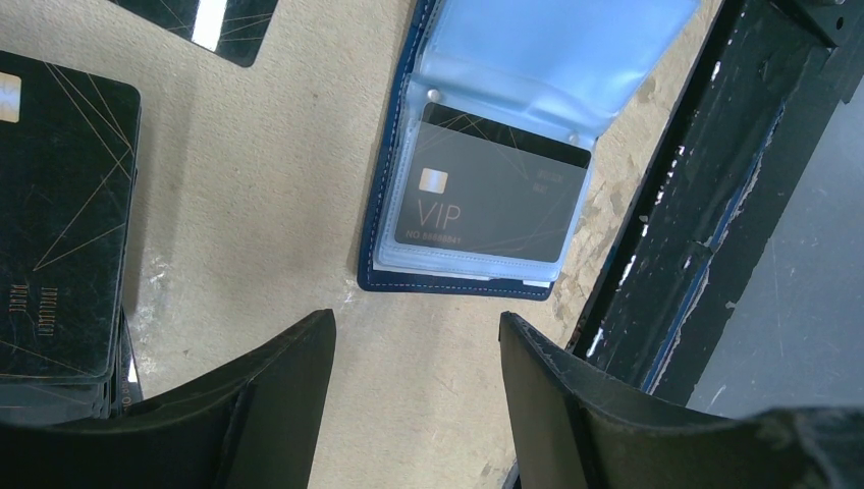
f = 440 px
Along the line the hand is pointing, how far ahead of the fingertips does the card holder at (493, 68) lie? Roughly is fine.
78 millimetres
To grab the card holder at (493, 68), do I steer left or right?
right
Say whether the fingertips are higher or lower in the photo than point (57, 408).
higher
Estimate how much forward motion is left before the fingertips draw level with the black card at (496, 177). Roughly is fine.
61 millimetres
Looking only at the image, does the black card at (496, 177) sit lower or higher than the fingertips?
higher
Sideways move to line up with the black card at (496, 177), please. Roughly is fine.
right 32 millimetres
